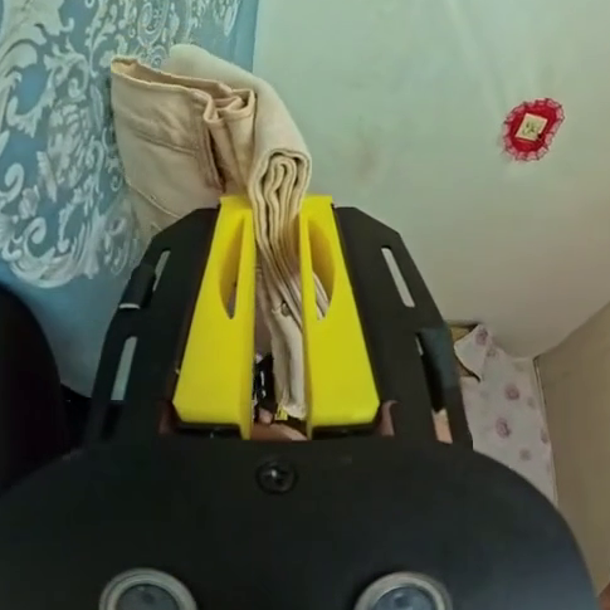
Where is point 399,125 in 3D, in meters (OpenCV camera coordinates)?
(0.615, -1.092, 1.966)

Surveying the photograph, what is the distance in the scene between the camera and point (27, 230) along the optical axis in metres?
0.35

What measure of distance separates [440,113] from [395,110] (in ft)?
0.98

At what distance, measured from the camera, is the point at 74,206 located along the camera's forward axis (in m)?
0.45

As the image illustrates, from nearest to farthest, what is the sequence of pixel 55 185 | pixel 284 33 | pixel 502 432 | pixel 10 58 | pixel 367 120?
pixel 10 58 → pixel 55 185 → pixel 284 33 → pixel 367 120 → pixel 502 432

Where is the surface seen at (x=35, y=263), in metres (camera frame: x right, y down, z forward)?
(-0.360, -0.035, 0.390)

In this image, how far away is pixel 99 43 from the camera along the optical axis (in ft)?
1.18

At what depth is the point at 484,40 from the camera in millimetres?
1442

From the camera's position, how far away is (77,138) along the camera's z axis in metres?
0.40

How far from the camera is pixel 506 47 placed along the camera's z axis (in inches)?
57.36

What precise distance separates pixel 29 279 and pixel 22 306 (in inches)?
1.64

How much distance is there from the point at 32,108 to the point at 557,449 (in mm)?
5089

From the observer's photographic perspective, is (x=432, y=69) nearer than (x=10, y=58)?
No

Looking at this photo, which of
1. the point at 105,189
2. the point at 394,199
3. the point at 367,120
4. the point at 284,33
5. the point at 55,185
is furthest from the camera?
the point at 394,199

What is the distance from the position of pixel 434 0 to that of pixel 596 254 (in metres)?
2.98

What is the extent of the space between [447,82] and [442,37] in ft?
0.94

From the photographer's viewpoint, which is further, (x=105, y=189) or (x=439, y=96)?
(x=439, y=96)

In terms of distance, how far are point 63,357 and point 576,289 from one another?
14.537ft

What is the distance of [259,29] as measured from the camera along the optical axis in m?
1.48

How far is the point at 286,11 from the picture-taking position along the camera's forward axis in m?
1.40

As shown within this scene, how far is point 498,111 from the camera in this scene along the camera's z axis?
181.6cm

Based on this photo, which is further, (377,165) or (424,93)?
(377,165)

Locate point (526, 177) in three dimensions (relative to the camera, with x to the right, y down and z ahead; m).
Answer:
(1.677, -0.842, 2.230)
